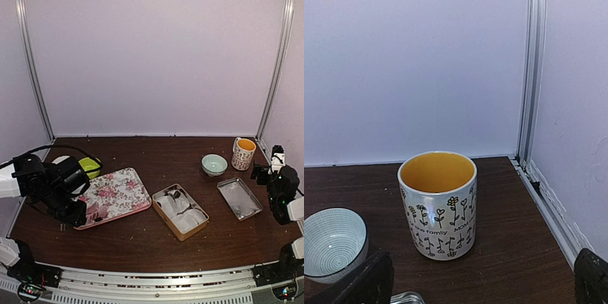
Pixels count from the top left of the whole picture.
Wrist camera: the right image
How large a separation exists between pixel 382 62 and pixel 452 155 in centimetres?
28.2

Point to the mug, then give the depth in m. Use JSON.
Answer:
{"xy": [438, 203], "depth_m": 0.205}

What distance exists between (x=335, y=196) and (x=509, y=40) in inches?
18.84

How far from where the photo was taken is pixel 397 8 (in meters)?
0.360

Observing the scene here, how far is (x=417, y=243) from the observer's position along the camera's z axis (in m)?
0.253

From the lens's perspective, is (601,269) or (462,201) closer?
(601,269)

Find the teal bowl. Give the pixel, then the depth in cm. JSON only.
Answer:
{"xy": [328, 244], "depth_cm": 24.8}

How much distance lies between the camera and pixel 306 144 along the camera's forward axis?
1.553 ft

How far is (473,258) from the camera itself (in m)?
0.262

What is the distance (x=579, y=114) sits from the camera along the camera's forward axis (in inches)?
11.99

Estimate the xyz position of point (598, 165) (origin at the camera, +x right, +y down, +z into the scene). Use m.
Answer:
(0.209, 0.021, 0.267)

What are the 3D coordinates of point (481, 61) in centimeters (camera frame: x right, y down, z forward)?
(5.1, -19.1, 42.5)

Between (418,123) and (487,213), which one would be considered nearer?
(487,213)

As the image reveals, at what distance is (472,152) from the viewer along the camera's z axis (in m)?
0.523

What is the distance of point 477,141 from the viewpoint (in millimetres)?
510

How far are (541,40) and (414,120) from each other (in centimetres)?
32.6

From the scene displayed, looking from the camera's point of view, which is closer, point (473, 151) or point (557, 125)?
point (557, 125)

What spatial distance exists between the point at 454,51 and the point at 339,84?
0.860ft

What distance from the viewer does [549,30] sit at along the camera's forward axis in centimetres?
35.3
